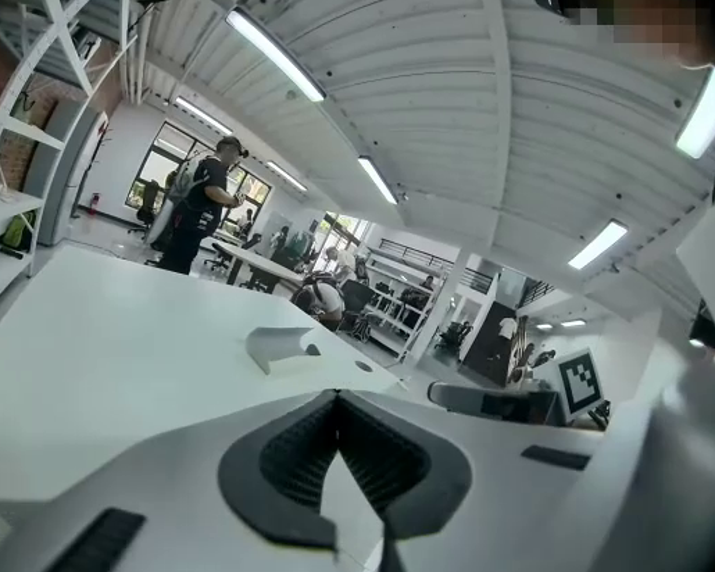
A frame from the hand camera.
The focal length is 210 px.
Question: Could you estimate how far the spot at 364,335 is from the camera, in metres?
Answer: 3.934 m

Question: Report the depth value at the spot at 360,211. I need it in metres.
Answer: 4.839 m

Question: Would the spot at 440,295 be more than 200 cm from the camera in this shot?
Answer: yes

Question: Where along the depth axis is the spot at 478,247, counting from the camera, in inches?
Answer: 160.4 in

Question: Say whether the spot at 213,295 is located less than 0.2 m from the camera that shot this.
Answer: no

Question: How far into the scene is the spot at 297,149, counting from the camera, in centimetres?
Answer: 359.2 cm

